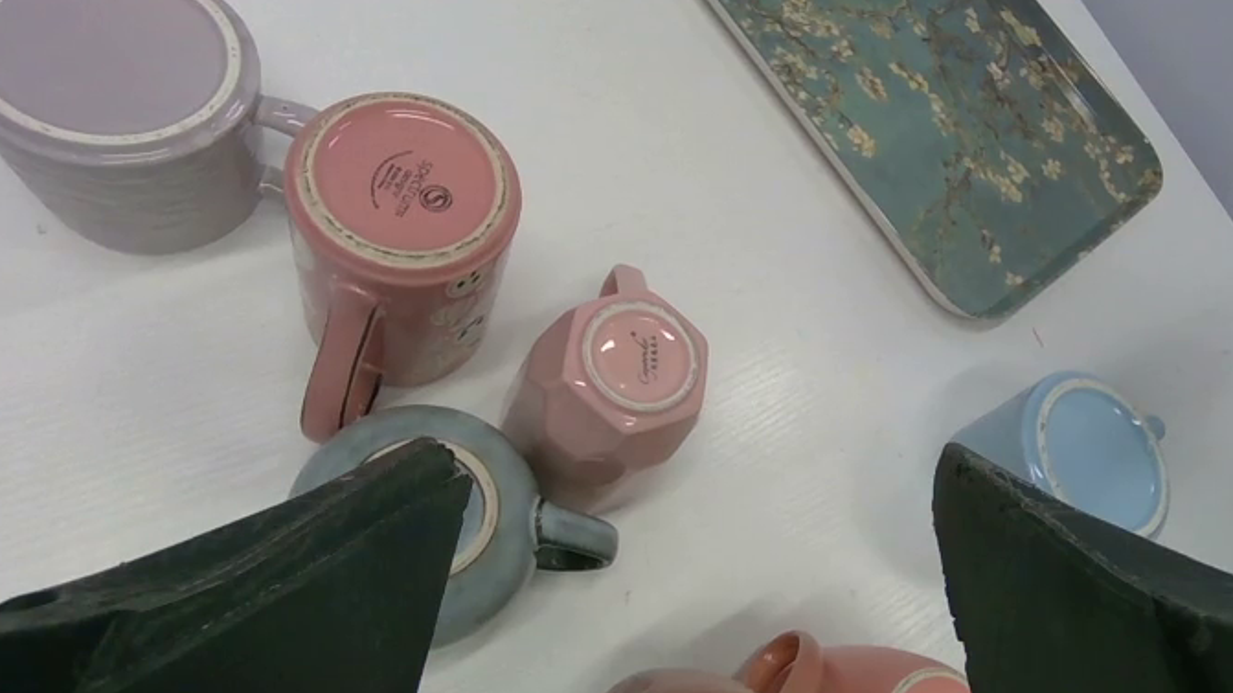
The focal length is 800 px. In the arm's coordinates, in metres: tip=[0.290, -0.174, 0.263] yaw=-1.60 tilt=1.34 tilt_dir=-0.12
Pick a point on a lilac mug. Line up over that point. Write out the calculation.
Lilac mug: pixel (103, 90)
Where the gripper would land: (509, 619)
Offset right in the picture ≈ -0.186 m
Offset up in the picture ≈ 0.172 m
Picture right, in the arm's axes = (cos(yaw), sin(yaw)) = (cos(-1.60), sin(-1.60)) = (-0.029, -1.000)
Picture up, in the arm's axes = (-sin(yaw), cos(yaw)) = (1.000, -0.029)
Move = offset right × picture right + offset up × picture up = -0.186 × (-0.029, -1.000) + 0.172 × (1.000, -0.029) = (0.177, 0.181) m
New position = tip + move = (0.290, -0.174) + (0.177, 0.181) = (0.467, 0.007) m
Distance to move = √(0.177² + 0.181²) = 0.253 m
Lined up already (within 0.02 m)? 0.253 ≥ 0.02, so no
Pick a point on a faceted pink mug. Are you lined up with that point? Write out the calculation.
Faceted pink mug: pixel (618, 375)
Where the gripper would land: (509, 619)
Offset right in the picture ≈ 0.018 m
Offset up in the picture ≈ 0.080 m
Picture right, in the arm's axes = (cos(yaw), sin(yaw)) = (cos(-1.60), sin(-1.60)) = (-0.029, -1.000)
Picture up, in the arm's axes = (-sin(yaw), cos(yaw)) = (1.000, -0.029)
Move = offset right × picture right + offset up × picture up = 0.018 × (-0.029, -1.000) + 0.080 × (1.000, -0.029) = (0.079, -0.020) m
New position = tip + move = (0.290, -0.174) + (0.079, -0.020) = (0.369, -0.194) m
Distance to move = √(0.079² + (-0.020)²) = 0.081 m
Lined up (within 0.02 m)? 0.081 ≥ 0.02, so no
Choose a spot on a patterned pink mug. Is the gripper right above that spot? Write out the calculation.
Patterned pink mug: pixel (407, 219)
Where the gripper would land: (509, 619)
Offset right in the picture ≈ -0.069 m
Offset up in the picture ≈ 0.126 m
Picture right, in the arm's axes = (cos(yaw), sin(yaw)) = (cos(-1.60), sin(-1.60)) = (-0.029, -1.000)
Picture up, in the arm's axes = (-sin(yaw), cos(yaw)) = (1.000, -0.029)
Move = offset right × picture right + offset up × picture up = -0.069 × (-0.029, -1.000) + 0.126 × (1.000, -0.029) = (0.128, 0.065) m
New position = tip + move = (0.290, -0.174) + (0.128, 0.065) = (0.418, -0.109) m
Distance to move = √(0.128² + 0.065²) = 0.144 m
Lined up (within 0.02 m)? 0.144 ≥ 0.02, so no
